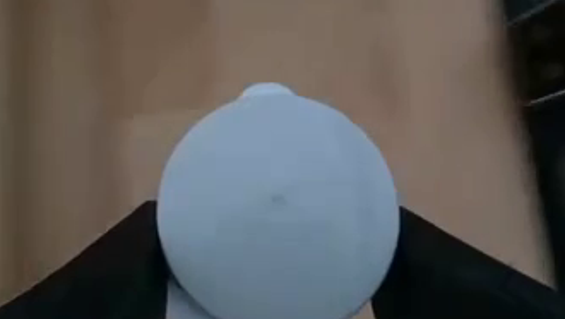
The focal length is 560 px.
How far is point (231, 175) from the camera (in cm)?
9.0
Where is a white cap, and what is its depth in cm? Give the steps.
Position in the image: (278, 198)
Edges: (158, 219), (398, 219)
Size in the image = 398 - 158 = 240 px
Physical size ~ 3.8 cm
Depth = focal length * physical size / size in the image = 560 * 3.8 / 240 = 8.9 cm
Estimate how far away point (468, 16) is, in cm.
28.8
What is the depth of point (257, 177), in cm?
8.9
